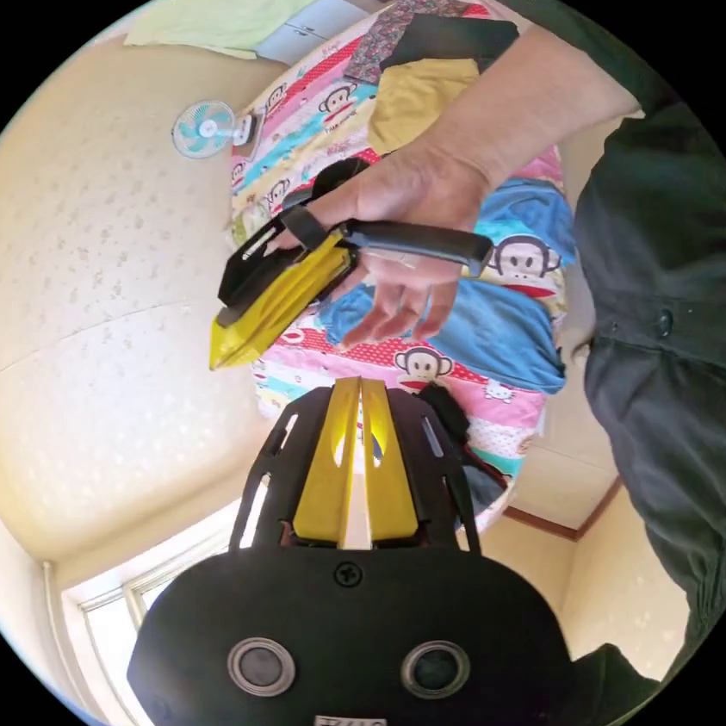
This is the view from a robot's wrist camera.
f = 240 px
point (207, 398) depth value: 1.6 metres
closer to camera (point (521, 451) vs point (229, 197)): Point (521, 451)
point (561, 260) z-depth: 0.5 metres
depth reading for point (221, 470): 1.8 metres
viewer distance to point (555, 494): 1.2 metres
point (566, 419) distance to camera: 1.1 metres
3D dist point (229, 197) to point (555, 494): 3.1 metres
dist point (207, 398) to point (221, 470): 0.7 metres
